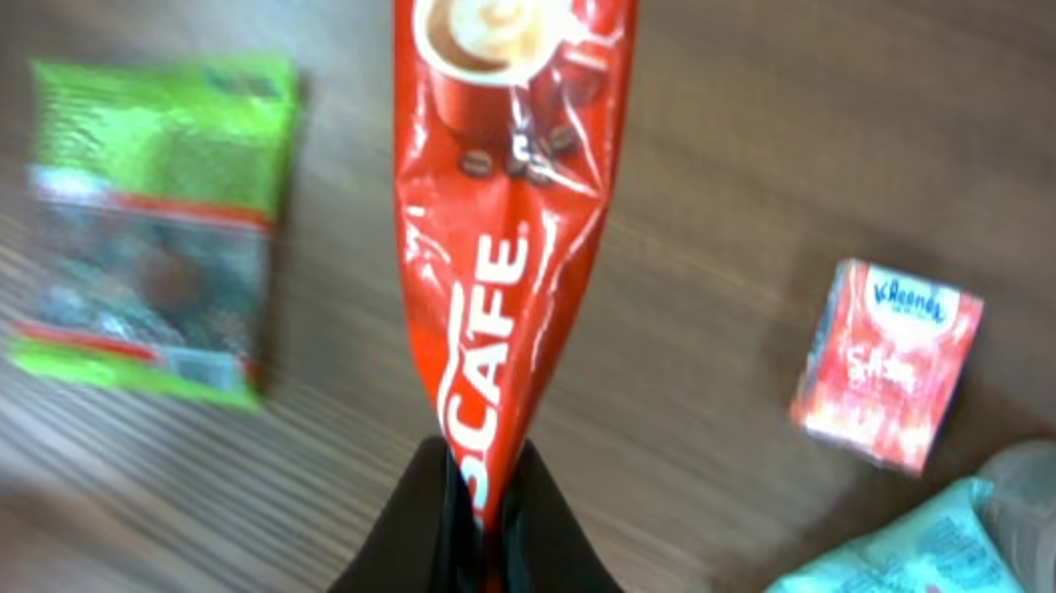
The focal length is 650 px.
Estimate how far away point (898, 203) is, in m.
0.293
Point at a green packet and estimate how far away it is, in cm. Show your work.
Position in the image: (163, 139)
Opposite edges: (142, 390), (168, 66)
Span in pixels = sqrt((168 - 142)^2 + (390 - 66)^2) = 325 px
True span ≈ 17.6 cm
Depth = focal length * true span / span in pixels = 650 * 17.6 / 325 = 35.2 cm
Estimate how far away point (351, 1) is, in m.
0.337
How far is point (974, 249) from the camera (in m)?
0.288
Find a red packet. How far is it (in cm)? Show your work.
Position in the image: (898, 323)
Opposite edges: (857, 448), (914, 277)
Span in pixels = sqrt((914 - 857)^2 + (448 - 277)^2) = 180 px
True span ≈ 7.5 cm
Depth = focal length * true span / span in pixels = 650 * 7.5 / 180 = 27.1 cm
